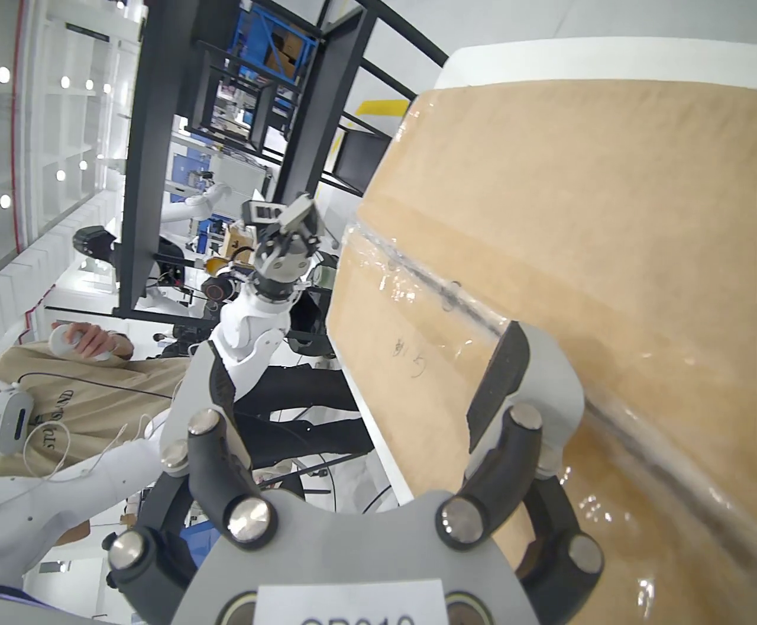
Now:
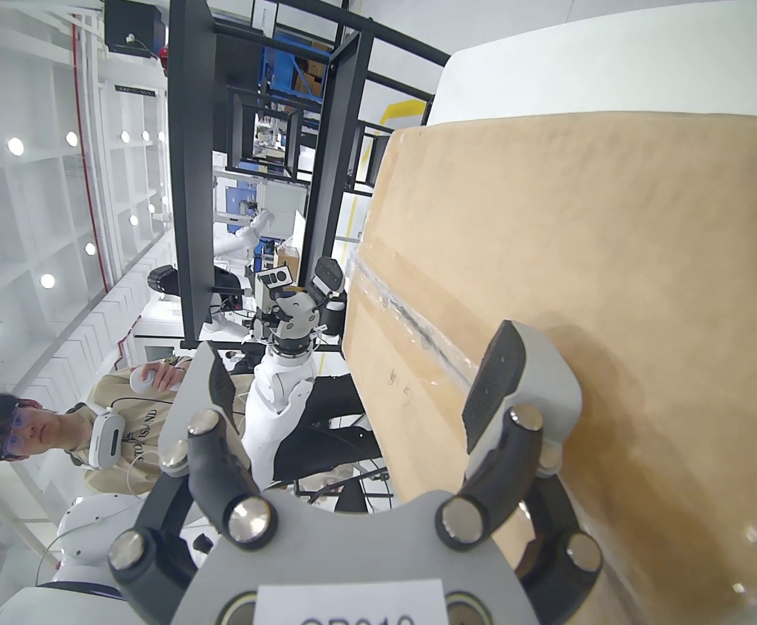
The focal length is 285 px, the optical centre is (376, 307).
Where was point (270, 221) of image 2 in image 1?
[226, 194]
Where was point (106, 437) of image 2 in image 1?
[10, 417]
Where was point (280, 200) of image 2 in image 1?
[234, 178]
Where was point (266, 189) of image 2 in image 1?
[221, 163]
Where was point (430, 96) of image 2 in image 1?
[415, 95]
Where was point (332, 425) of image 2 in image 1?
[272, 418]
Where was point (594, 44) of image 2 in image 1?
[603, 64]
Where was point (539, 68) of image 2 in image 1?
[546, 78]
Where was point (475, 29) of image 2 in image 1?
[460, 42]
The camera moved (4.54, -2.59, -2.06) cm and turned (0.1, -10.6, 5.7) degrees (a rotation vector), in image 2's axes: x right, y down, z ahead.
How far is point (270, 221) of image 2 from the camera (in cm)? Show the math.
Match in image 1: (226, 194)
Lens distortion: small
Without the rotation = (226, 194) rotated by (-0.1, 10.6, -5.7) degrees = (279, 215)
Disparity in x = 279 - 270 = 9 px, too small to triangulate
Estimated depth ≈ 171.4 cm
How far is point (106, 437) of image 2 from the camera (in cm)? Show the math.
Match in image 1: (10, 417)
Lens distortion: too large to triangulate
Estimated depth ≈ 78.7 cm
